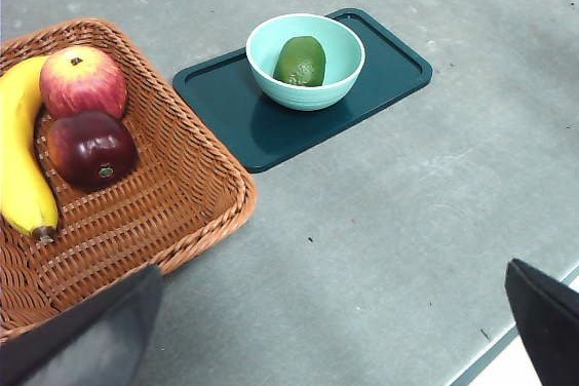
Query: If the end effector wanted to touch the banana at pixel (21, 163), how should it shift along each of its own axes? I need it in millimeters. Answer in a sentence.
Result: Measured from the fingertips in the end effector's frame, the banana at pixel (21, 163) lies 249 millimeters to the left, 59 millimeters down and 240 millimeters forward.
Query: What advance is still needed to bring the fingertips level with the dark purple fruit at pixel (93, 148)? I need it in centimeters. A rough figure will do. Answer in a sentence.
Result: To be level with the dark purple fruit at pixel (93, 148), the gripper must still advance 24 centimeters.
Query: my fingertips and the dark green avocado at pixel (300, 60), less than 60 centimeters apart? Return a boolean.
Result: true
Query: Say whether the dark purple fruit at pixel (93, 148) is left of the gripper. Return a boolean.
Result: true
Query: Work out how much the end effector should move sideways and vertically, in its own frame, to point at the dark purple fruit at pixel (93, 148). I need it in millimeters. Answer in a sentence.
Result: Aligning the claw with the dark purple fruit at pixel (93, 148) in the gripper's own frame takes 192 millimeters to the left and 47 millimeters down.
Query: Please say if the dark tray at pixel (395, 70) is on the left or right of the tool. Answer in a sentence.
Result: Relative to my fingers, the dark tray at pixel (395, 70) is on my right.
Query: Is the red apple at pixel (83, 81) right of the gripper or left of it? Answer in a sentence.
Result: Compared with the jaws, the red apple at pixel (83, 81) is off to the left.
